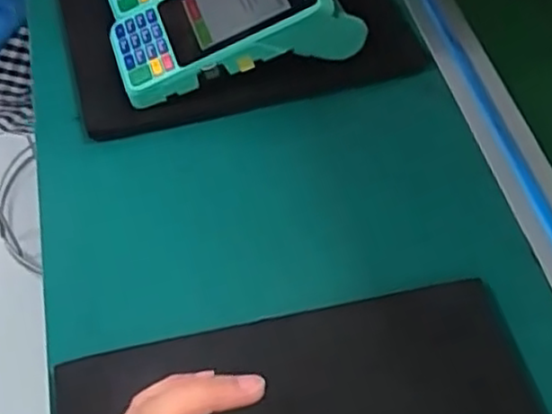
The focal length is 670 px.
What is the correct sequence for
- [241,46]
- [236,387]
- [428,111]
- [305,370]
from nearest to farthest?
[236,387]
[305,370]
[241,46]
[428,111]

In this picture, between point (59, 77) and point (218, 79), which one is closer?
point (218, 79)

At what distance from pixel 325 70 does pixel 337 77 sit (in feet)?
0.036

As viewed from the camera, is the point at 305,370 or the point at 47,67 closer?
the point at 305,370

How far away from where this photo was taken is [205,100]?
45.7 centimetres

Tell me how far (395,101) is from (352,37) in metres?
0.061

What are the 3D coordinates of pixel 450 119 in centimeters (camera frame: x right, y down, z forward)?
(12.7, -6.4, 50.0)

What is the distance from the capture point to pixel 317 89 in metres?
0.477

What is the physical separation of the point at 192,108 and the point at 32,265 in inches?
35.30

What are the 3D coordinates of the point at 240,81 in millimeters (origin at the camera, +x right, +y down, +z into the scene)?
(-24, -86, 456)

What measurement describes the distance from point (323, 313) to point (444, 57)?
21.6 centimetres

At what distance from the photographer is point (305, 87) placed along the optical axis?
0.474 m

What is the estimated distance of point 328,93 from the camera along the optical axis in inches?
18.97

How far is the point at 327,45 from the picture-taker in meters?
0.459

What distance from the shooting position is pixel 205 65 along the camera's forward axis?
1.427 feet

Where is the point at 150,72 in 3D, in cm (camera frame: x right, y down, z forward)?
(-8.3, -9.0, 43.7)

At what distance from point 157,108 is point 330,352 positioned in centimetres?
20.0

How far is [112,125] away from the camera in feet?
1.460

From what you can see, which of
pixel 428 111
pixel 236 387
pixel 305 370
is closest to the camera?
pixel 236 387

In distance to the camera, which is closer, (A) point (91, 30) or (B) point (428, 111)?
(B) point (428, 111)

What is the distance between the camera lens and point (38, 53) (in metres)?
0.697

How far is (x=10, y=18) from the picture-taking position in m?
0.663

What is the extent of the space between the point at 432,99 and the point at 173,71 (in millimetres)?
191
